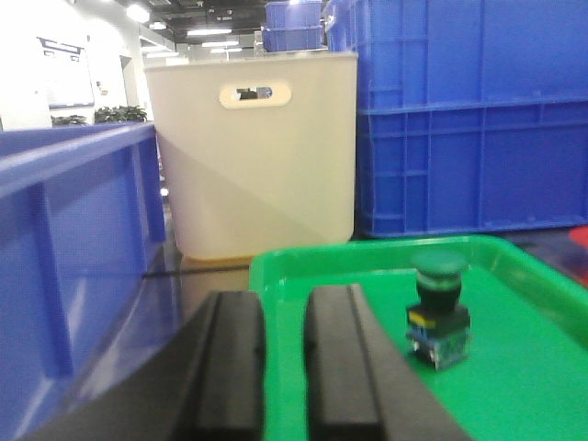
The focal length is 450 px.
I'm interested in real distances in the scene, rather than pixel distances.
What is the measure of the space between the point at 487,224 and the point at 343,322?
53.3 centimetres

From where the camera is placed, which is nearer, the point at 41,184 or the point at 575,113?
the point at 41,184

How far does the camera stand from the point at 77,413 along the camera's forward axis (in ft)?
0.219

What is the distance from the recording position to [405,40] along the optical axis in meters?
0.516

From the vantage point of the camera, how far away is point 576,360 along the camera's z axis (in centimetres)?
31.1

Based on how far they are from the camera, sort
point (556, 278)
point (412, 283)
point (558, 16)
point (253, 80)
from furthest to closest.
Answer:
point (558, 16), point (253, 80), point (412, 283), point (556, 278)

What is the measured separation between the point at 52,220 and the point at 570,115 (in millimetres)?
558

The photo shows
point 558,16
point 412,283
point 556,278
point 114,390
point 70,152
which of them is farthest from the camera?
point 558,16

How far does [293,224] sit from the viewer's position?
20.93 inches

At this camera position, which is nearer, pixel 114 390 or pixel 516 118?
pixel 114 390

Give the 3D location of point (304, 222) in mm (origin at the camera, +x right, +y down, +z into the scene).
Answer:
(25, 25, 532)

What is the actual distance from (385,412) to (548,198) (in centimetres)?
59.2

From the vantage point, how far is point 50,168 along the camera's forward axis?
277 mm

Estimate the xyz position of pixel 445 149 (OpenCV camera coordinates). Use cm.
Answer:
(19.4, -6.3, 54.5)

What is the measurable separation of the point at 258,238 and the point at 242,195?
0.186 feet

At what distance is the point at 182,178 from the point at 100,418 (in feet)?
1.497

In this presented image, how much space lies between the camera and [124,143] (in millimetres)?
419

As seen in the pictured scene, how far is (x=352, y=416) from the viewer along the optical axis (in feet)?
0.210

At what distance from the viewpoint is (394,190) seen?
1.821 ft

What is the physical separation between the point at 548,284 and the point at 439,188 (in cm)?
20.9

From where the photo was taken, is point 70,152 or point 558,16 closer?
point 70,152

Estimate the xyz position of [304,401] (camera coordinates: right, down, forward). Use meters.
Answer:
(0.014, 0.129, 0.294)

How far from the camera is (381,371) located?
7.7 centimetres
